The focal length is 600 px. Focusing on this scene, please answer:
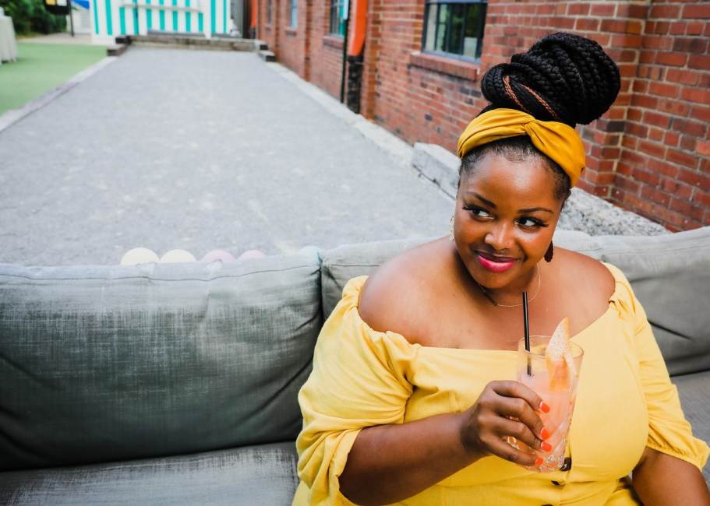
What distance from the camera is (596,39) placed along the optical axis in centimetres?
406

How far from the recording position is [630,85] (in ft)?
13.2

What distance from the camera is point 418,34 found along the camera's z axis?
7668mm

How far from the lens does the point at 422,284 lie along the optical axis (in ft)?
4.59

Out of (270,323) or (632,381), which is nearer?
(632,381)

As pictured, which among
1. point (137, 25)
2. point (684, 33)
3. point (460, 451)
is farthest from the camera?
point (137, 25)

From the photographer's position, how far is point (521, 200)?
4.28 feet

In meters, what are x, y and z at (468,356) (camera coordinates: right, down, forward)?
(0.25, 0.23, 1.33)

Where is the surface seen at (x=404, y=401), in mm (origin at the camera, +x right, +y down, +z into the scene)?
(110, 332, 1335)

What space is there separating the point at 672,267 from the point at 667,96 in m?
1.81

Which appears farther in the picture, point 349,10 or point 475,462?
point 349,10

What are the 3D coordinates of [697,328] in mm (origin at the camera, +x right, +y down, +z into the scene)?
(1429, 317, 2488)

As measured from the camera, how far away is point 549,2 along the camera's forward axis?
181 inches

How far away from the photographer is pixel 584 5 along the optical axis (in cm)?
414

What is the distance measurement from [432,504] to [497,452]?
1.05 ft

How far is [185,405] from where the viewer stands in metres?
1.86

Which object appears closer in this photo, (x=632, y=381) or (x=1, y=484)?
(x=632, y=381)

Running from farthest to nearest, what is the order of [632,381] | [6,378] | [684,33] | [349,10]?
[349,10], [684,33], [6,378], [632,381]

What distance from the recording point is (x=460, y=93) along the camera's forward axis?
6465 mm

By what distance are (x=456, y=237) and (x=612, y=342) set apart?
488mm

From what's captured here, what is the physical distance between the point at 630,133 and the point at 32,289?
3783 millimetres

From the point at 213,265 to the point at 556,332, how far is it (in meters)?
1.20

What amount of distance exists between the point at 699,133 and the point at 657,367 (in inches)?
99.7
